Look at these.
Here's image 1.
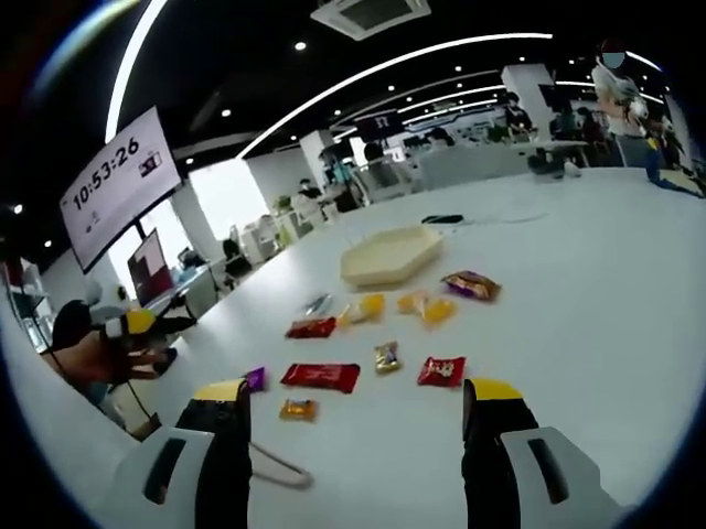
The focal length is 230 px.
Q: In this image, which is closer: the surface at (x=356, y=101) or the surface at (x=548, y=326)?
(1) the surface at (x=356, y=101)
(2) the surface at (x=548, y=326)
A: 2
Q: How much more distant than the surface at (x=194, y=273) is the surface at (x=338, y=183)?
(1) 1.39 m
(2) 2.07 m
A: 2
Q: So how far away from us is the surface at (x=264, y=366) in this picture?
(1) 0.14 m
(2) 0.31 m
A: 2
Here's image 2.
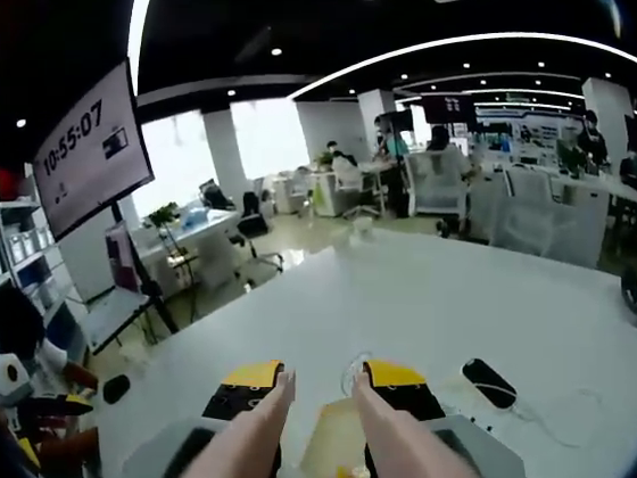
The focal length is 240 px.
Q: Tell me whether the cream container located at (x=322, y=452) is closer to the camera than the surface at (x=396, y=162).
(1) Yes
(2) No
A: 1
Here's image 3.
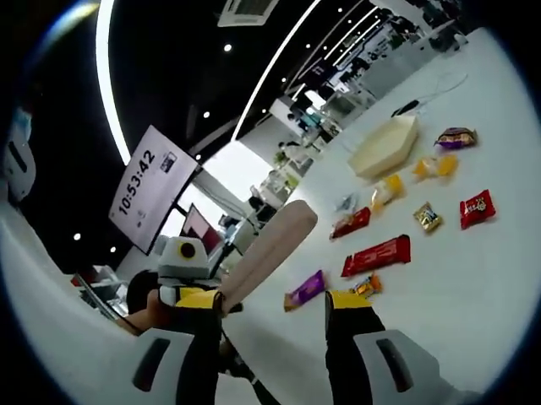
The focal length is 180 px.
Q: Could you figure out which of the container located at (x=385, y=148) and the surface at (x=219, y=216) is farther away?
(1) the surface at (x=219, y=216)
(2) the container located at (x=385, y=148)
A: 1
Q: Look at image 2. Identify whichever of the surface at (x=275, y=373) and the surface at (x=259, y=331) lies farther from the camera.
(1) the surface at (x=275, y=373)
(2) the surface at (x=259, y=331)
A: 2
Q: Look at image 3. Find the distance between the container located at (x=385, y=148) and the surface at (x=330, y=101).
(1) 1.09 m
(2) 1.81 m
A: 2
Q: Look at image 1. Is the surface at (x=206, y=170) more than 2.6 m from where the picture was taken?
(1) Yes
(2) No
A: 1
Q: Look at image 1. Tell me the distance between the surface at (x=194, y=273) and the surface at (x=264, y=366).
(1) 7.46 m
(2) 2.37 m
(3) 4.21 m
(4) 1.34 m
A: 2
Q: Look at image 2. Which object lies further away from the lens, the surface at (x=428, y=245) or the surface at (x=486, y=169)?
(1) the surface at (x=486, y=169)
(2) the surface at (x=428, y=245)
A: 1
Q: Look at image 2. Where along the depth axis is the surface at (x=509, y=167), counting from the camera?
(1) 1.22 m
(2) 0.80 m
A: 1
